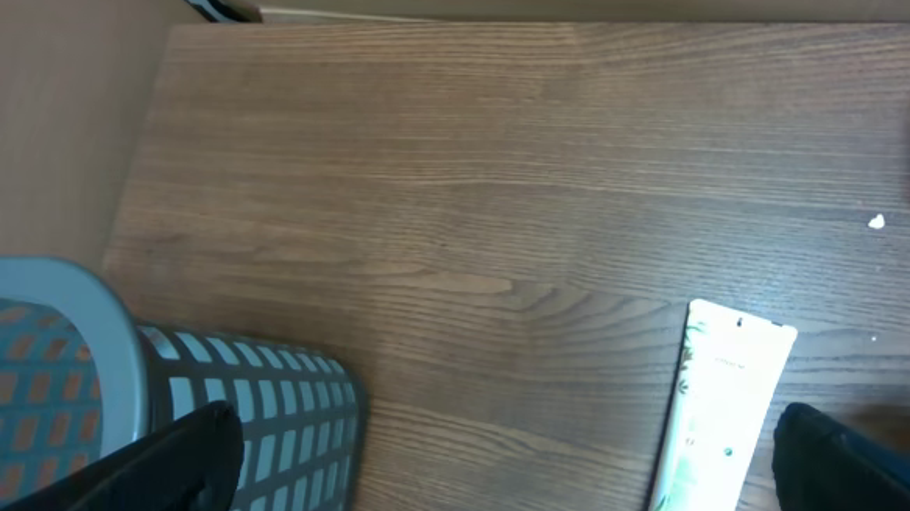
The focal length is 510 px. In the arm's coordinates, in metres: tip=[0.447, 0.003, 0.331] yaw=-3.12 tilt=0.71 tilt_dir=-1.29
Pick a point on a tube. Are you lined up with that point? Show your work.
Tube: pixel (717, 424)
Going straight down, the gripper lands at: (586, 383)
Error right in the image: about 0.096 m
Error up in the image: about -0.028 m
Image right, in the arm's axes = (cos(yaw), sin(yaw)) = (cos(-3.12), sin(-3.12)) = (-1.000, -0.022)
Image up, in the arm's axes = (-sin(yaw), cos(yaw)) = (0.022, -1.000)
Move = error right * image right + error up * image up = 0.096 * (-1.000, -0.022) + (-0.028) * (0.022, -1.000) = (-0.097, 0.026) m
Goal = tip + move = (0.447, 0.003) + (-0.097, 0.026) = (0.350, 0.029) m
Length of the move = sqrt((-0.097)^2 + 0.026^2) = 0.100 m
Lined up (within 0.02 m)? 0.100 >= 0.02, so no
